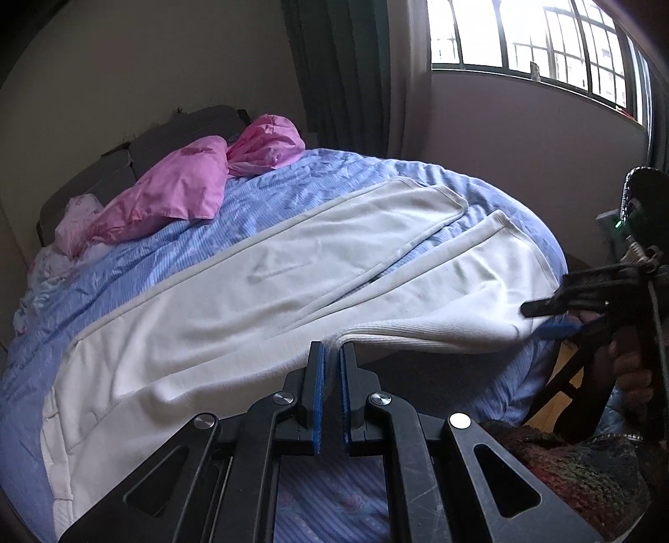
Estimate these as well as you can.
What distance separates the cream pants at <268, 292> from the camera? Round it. The depth is 14 inches.
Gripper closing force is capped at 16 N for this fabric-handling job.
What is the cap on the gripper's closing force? 16 N
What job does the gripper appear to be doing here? It seems to be handling a garment laid out on a bed, probably to fold it.
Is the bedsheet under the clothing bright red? No, the bedsheet is blue.
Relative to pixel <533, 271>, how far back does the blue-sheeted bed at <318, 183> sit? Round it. 12 inches farther.
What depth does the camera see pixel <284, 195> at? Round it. Somewhere near 24 inches.
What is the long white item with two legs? It is a pair of pants.
